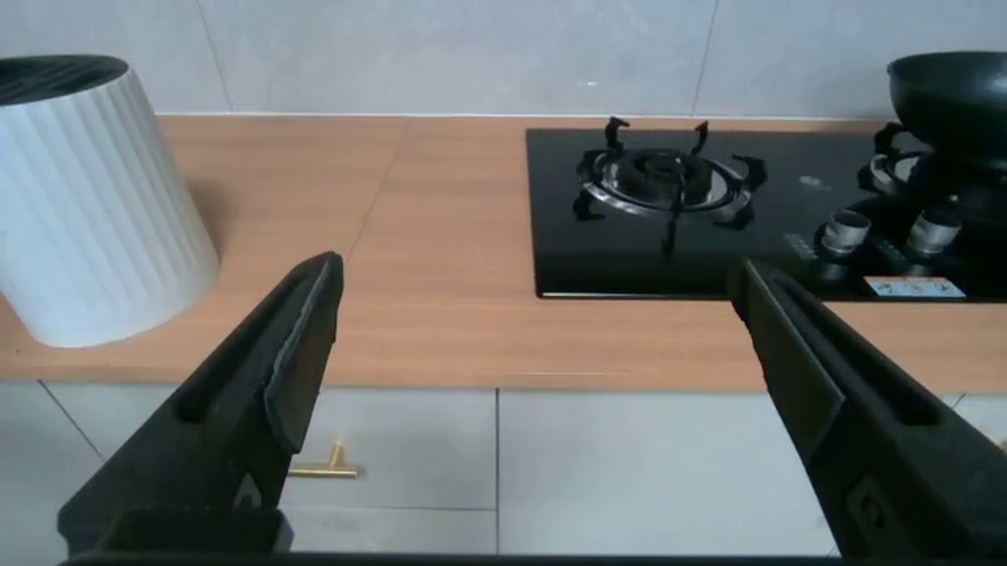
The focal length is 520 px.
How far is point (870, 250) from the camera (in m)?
0.53
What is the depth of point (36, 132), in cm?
34.6
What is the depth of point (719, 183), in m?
0.64
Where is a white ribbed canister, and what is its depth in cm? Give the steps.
Location: (110, 264)
Edges: (109, 58), (109, 340)
Span in pixels = 340 - 58 = 282 px
Actual span ~ 23.1 cm
Depth = focal length * actual span / span in pixels = 520 * 23.1 / 282 = 42.6 cm
